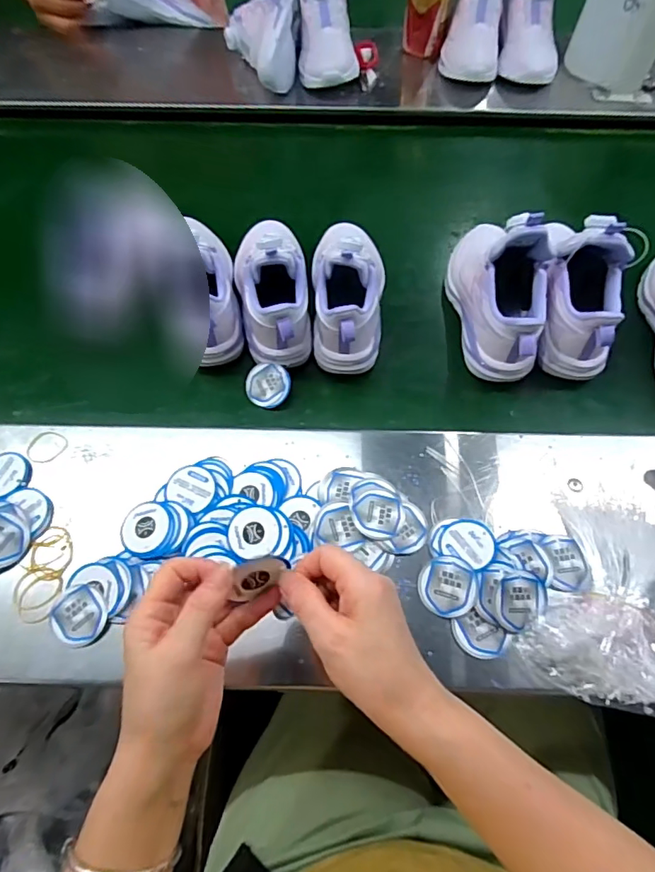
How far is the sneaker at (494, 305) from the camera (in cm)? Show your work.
Edges: (517, 215), (501, 383)
Actual span across the line of sight ≈ 18.4 cm
Span in pixels = √((517 − 501)² + (383 − 215)²) = 169 px
Focal length ≈ 510 px
Distance = focal length × actual span ÷ span in pixels = 510 × 18.4 ÷ 169 = 55.5 cm
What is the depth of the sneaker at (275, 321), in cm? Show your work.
Edges: (265, 220), (281, 365)
Actual span across the line of sight ≈ 16.5 cm
Span in pixels = √((281 − 265)² + (365 − 220)²) = 146 px
Distance = focal length × actual span ÷ span in pixels = 510 × 16.5 ÷ 146 = 57.6 cm
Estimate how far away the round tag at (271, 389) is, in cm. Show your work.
Edges: (268, 362), (268, 410)
Actual span across the line of sight ≈ 5.2 cm
Span in pixels = 410 − 362 = 48 px
Distance = focal length × actual span ÷ span in pixels = 510 × 5.2 ÷ 48 = 55.2 cm
